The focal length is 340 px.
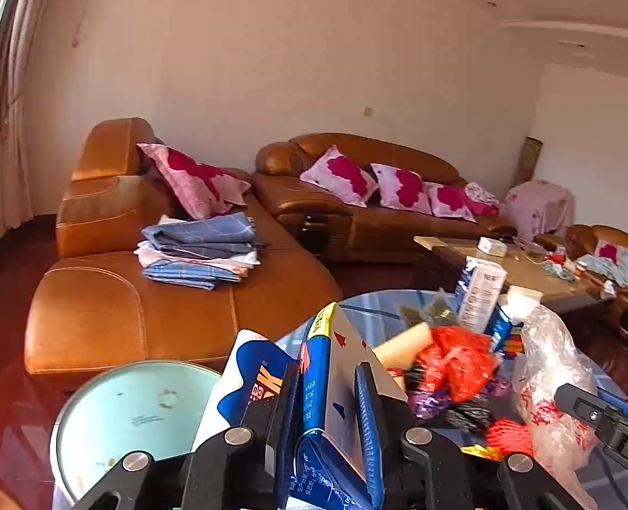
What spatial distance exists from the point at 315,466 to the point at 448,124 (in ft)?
11.983

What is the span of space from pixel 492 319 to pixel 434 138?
10.238ft

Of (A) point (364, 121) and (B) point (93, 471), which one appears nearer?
(B) point (93, 471)

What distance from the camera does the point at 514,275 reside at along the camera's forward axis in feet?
4.501

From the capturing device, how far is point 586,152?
9.645ft

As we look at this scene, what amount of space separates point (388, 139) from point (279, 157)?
1.167 m

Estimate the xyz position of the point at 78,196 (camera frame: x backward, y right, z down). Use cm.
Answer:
(-99.4, -85.7, -23.7)

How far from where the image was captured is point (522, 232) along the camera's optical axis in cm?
319.6

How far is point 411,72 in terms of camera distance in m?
2.785

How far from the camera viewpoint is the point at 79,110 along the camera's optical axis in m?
1.868

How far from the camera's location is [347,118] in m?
2.775

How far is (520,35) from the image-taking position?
2998 mm

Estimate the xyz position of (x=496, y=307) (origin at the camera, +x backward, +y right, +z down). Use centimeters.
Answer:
(-46.1, 28.2, 7.6)

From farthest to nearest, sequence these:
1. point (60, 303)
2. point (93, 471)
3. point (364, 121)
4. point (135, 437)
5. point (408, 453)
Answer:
1. point (364, 121)
2. point (60, 303)
3. point (135, 437)
4. point (93, 471)
5. point (408, 453)

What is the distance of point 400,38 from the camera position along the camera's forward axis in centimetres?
260.1

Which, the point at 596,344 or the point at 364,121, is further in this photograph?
the point at 364,121

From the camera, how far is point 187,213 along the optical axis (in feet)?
4.717

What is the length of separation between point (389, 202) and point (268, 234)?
4.276 ft

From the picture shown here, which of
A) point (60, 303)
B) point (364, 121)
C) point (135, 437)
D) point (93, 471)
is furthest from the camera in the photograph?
point (364, 121)

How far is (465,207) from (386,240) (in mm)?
1050

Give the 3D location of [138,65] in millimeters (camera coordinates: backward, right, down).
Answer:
(-1951, -1292, -1438)

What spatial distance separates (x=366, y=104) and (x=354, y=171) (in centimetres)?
85.6

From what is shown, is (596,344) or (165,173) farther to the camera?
(596,344)
